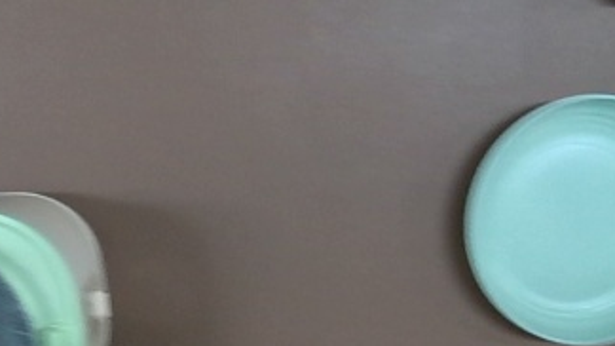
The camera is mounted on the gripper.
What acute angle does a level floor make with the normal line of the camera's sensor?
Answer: ~82 degrees.
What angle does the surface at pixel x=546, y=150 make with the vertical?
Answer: ~83 degrees.
